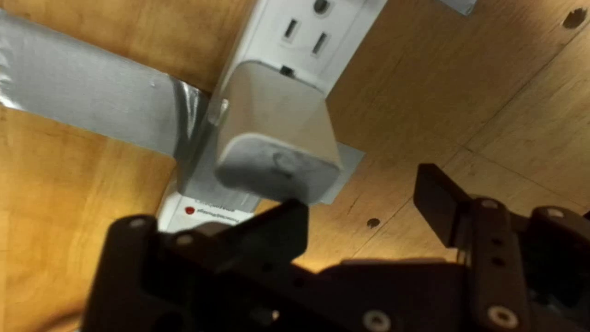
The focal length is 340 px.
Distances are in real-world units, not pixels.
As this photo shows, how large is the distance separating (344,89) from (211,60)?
70 millimetres

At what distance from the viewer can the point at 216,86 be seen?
163 mm

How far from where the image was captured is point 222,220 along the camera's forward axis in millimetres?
189

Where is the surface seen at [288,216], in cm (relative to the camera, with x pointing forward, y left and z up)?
(11.4, 0.3, -1.6)

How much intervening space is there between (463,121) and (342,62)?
0.102 metres

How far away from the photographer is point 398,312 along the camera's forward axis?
0.249 feet

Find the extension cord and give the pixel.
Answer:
(322,41)

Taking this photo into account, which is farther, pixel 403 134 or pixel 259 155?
pixel 403 134

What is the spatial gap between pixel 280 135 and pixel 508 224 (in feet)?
0.248

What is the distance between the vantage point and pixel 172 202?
0.584ft

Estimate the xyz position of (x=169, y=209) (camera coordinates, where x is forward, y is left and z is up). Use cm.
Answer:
(18.0, 6.7, -2.2)

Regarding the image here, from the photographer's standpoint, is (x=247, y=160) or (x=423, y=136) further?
(x=423, y=136)

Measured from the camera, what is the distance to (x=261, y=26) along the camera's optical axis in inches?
5.06

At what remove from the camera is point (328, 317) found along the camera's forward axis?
0.241ft

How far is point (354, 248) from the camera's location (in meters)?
0.271

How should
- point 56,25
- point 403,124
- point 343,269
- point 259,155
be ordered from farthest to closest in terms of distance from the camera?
point 403,124 > point 56,25 > point 259,155 > point 343,269

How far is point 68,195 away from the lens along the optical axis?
0.209m

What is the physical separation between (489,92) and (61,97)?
0.746ft
